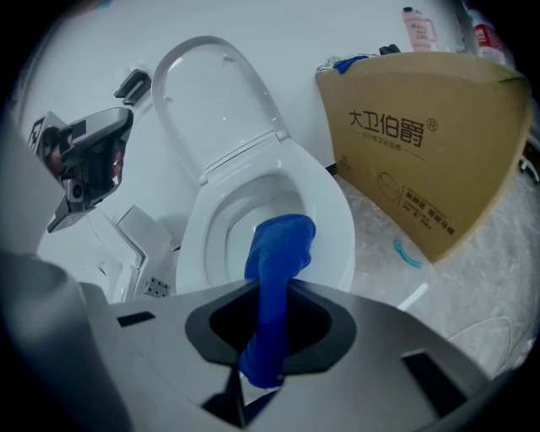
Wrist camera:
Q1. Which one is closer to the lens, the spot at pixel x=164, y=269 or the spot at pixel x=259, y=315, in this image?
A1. the spot at pixel x=259, y=315

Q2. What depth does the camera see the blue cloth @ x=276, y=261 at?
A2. 10.2 centimeters

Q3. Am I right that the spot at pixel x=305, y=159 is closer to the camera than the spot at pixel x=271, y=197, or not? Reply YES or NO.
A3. YES

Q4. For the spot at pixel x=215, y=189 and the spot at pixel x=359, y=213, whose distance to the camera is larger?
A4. the spot at pixel x=359, y=213

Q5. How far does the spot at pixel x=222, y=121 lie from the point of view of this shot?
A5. 37.5 centimeters

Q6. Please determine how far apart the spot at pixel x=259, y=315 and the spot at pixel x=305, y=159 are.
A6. 28.0 centimeters

